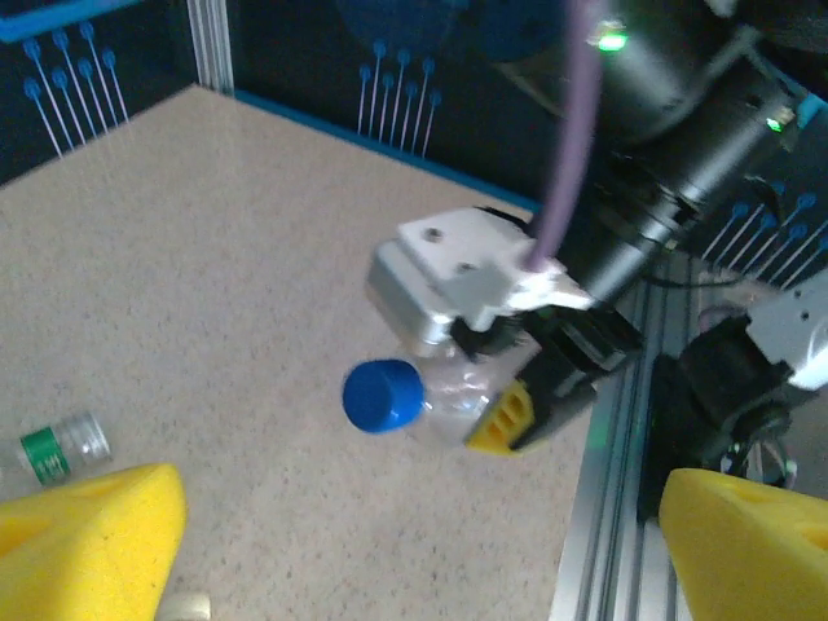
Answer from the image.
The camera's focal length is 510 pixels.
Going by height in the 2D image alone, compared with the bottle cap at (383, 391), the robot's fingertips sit lower.
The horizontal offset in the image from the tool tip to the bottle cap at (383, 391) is 15 millimetres left.
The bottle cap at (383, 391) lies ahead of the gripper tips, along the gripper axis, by 94 millimetres.
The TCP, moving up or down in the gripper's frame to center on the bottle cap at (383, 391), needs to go 45 millimetres down.
